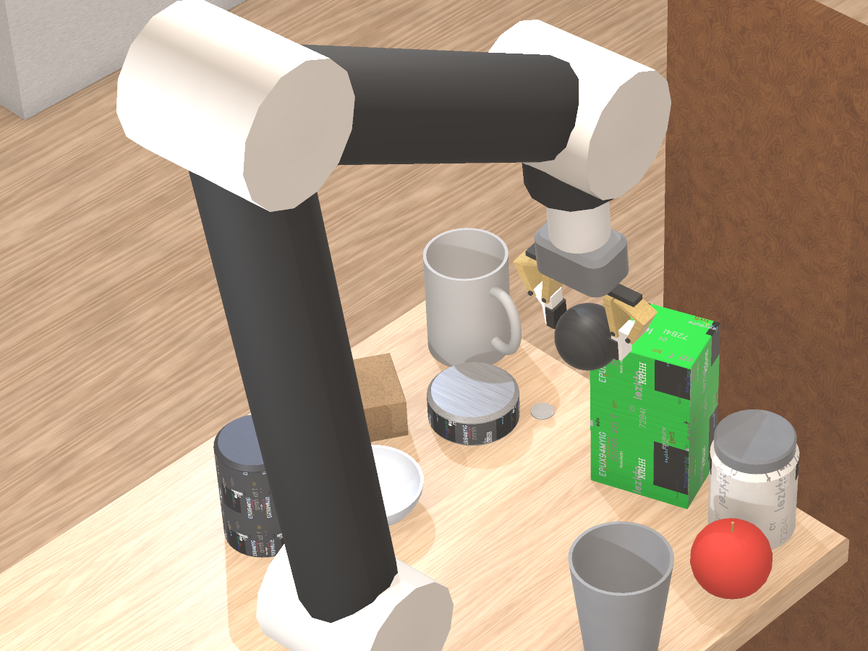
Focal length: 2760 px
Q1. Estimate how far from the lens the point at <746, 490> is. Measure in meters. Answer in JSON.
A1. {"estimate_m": 2.35}

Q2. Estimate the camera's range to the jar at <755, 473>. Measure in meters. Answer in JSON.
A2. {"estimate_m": 2.34}

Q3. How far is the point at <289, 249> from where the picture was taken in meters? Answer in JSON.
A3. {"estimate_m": 1.86}

